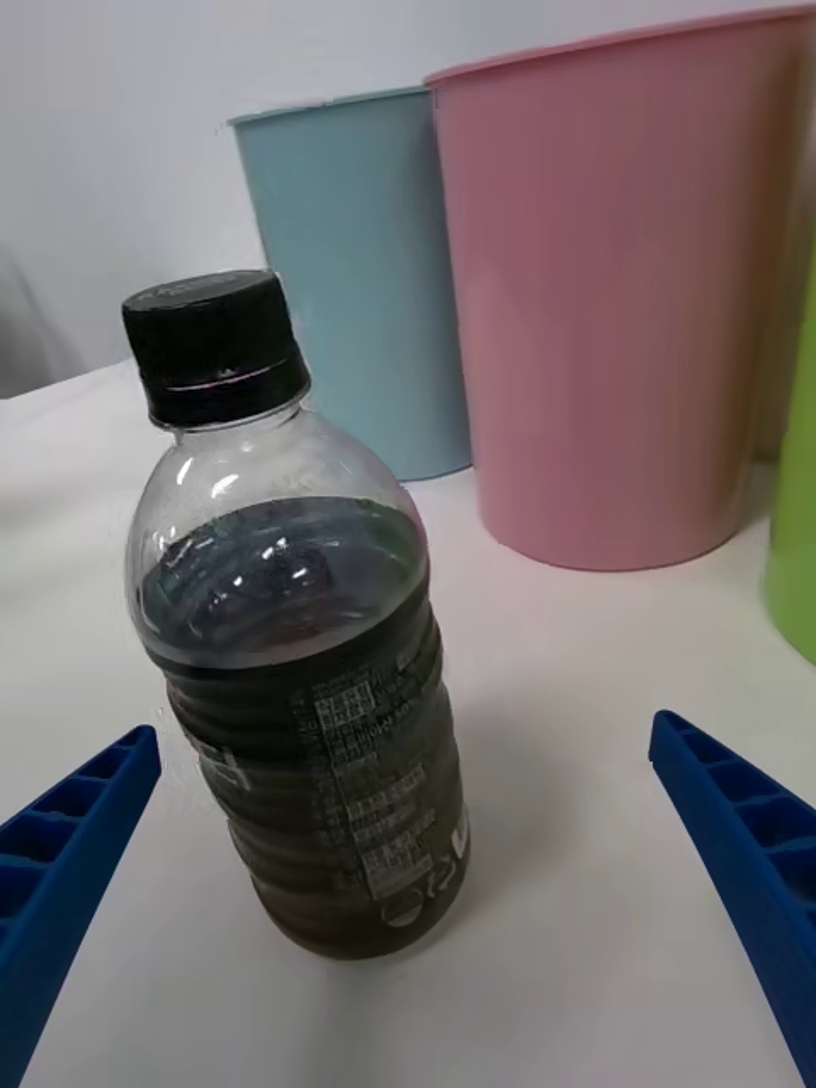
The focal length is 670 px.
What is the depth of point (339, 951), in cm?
19.1
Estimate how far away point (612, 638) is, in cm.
29.9
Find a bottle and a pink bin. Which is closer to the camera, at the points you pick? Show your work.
Bottle: pixel (284, 599), depth ≈ 13.1 cm
Pink bin: pixel (619, 255), depth ≈ 25.6 cm
Compare the depths: 13.1 < 25.6
Closer to the camera: bottle
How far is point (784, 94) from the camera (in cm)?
23.2
